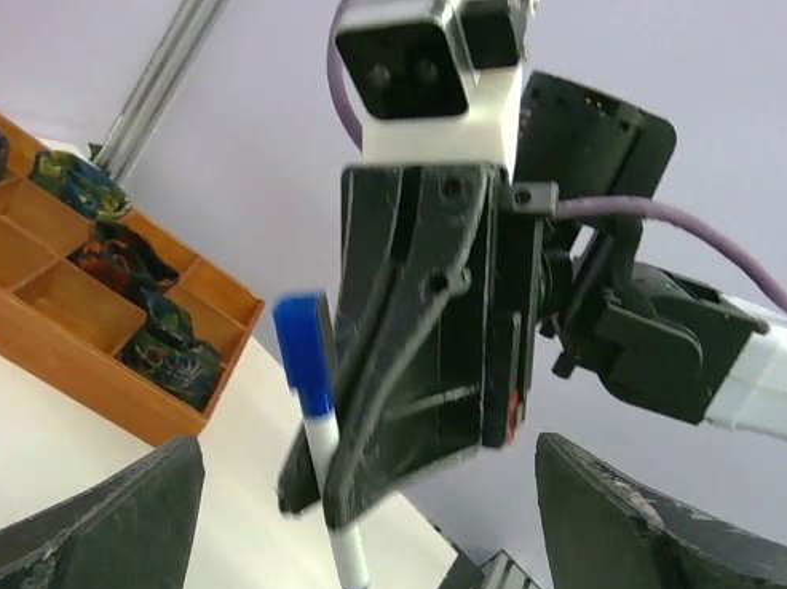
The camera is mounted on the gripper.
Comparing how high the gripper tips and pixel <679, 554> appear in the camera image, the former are higher.
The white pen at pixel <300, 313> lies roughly 4 centimetres from the fingertips.
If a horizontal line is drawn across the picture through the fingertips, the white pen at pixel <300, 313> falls above it.
